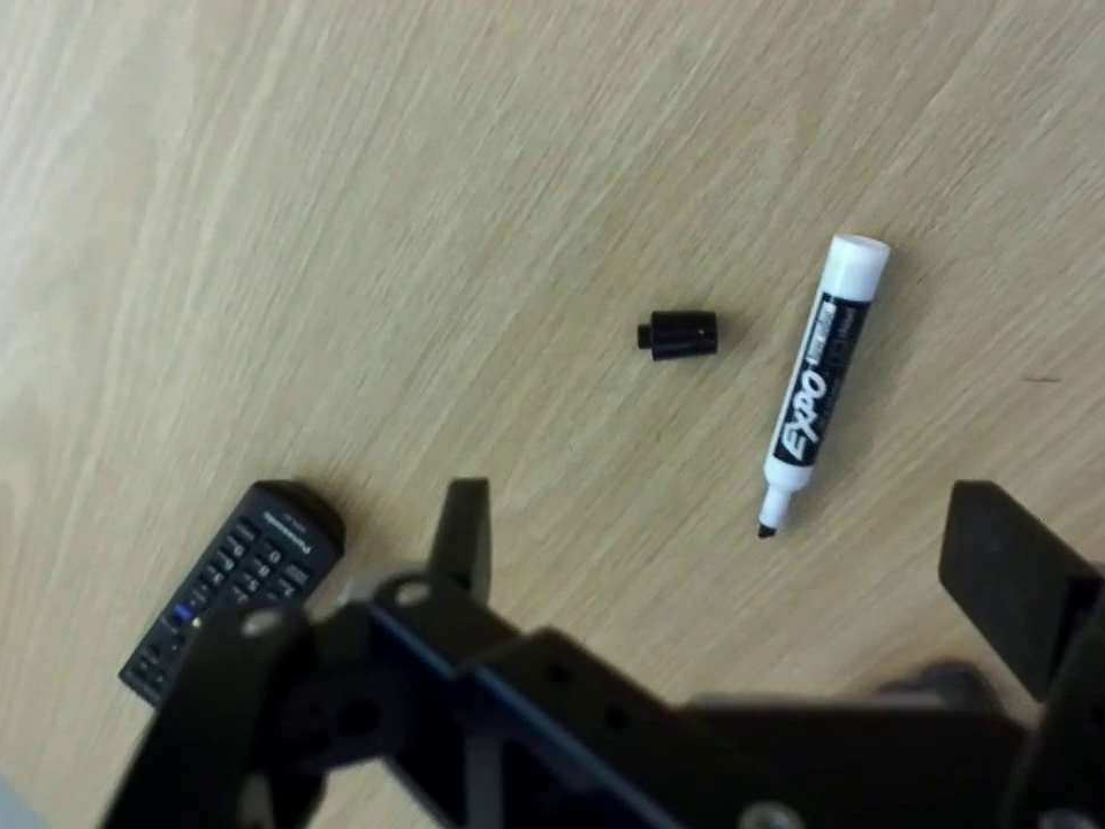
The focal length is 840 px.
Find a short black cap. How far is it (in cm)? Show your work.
Position in the image: (680, 335)
Endpoints: (637, 336), (717, 336)
Apparent span = 717 - 637 = 80 px
Real span ≈ 2.9 cm
Depth = focal length * real span / apparent span = 840 * 2.9 / 80 = 30.4 cm
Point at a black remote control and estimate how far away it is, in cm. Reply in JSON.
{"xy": [233, 577], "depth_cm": 39.0}
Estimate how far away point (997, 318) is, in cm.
28.7
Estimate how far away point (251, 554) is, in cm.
38.2
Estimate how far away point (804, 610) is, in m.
0.350
